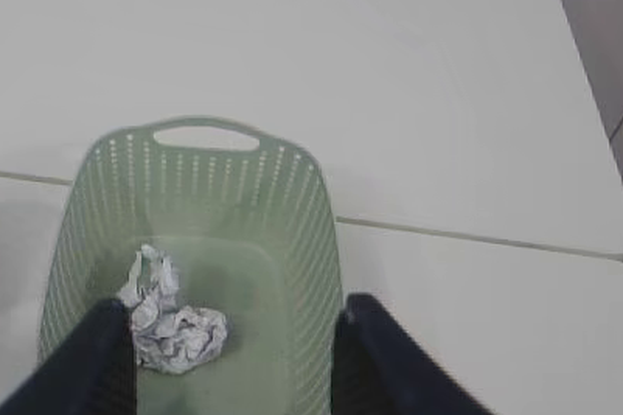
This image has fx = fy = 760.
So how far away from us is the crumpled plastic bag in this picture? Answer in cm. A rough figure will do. approximately 45 centimetres
